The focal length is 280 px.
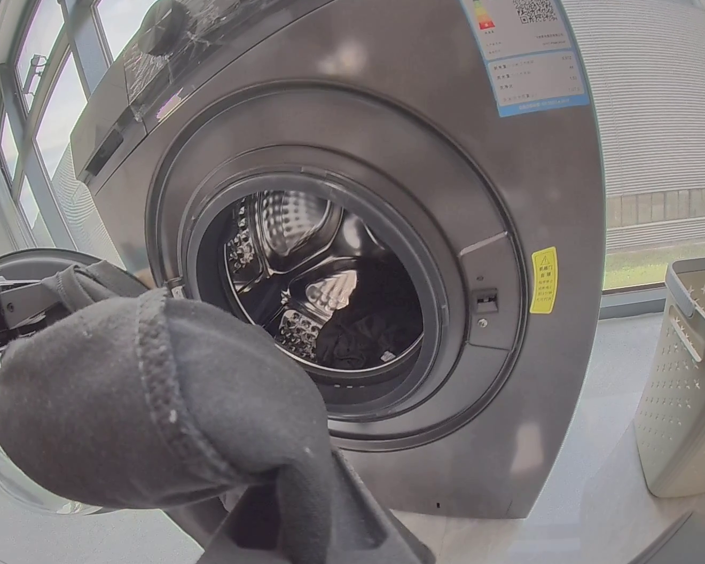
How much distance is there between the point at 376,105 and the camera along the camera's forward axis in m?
0.182

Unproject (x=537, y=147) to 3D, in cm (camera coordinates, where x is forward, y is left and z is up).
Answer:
(16.4, -12.8, 9.0)

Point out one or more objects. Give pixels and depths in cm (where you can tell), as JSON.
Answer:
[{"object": "washer", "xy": [428, 101], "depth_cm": 17.1}, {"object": "garment", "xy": [150, 399]}, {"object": "door", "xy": [32, 261]}]

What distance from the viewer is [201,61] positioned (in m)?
0.182

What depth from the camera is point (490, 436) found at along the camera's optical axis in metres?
0.291

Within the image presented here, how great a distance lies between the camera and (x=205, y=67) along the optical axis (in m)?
0.185

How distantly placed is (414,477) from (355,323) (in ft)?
0.912

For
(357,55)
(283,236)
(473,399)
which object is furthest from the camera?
(283,236)

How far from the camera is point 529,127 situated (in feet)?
0.525

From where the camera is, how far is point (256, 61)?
17.9 centimetres

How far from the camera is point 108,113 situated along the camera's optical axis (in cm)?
22.5

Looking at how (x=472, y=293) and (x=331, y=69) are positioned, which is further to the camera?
(x=472, y=293)

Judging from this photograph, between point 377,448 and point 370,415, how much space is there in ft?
0.240

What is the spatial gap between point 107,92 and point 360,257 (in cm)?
50.9

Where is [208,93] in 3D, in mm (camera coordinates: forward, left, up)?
(199, 122, 173)

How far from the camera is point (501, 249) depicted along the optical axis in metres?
0.207

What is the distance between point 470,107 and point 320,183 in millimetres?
126

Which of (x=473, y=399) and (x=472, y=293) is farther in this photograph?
(x=473, y=399)
